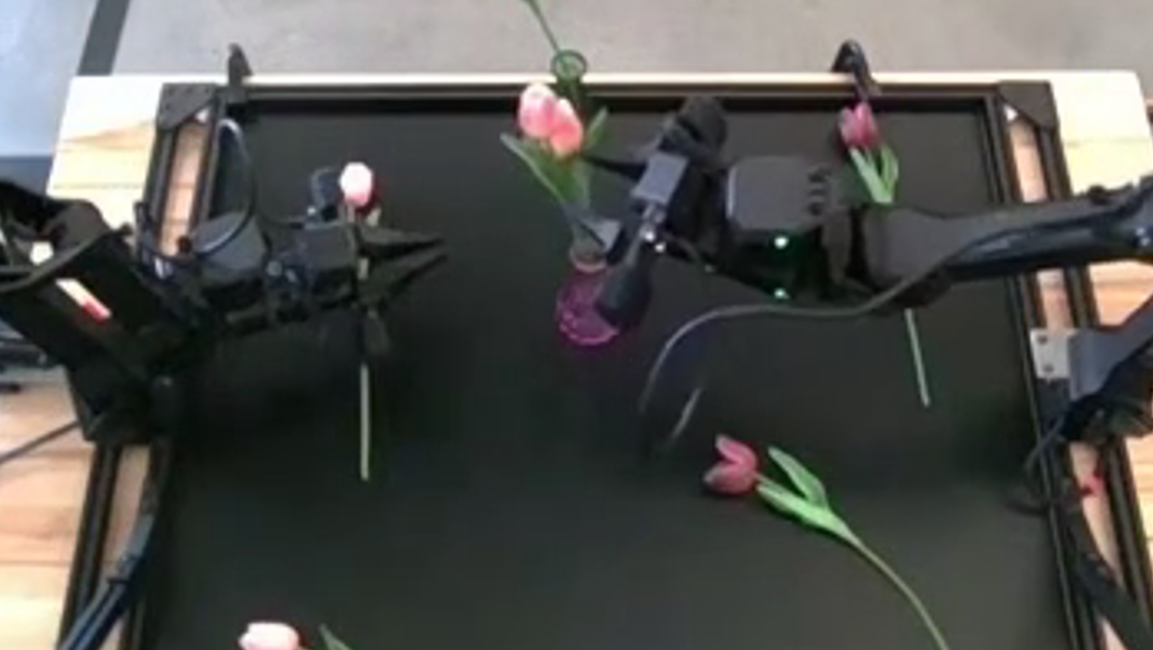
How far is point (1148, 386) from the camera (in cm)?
87.6
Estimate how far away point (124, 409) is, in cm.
92.4
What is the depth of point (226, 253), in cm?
86.1
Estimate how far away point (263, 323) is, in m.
0.94
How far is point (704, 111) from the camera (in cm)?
80.6
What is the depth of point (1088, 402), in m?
0.90
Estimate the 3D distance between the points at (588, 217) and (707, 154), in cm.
10.4
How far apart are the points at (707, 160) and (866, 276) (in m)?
0.16
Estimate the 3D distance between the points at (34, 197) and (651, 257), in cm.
44.6
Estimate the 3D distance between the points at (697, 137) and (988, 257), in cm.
22.5
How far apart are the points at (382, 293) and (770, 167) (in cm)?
39.3
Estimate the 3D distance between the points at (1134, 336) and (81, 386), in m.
0.87
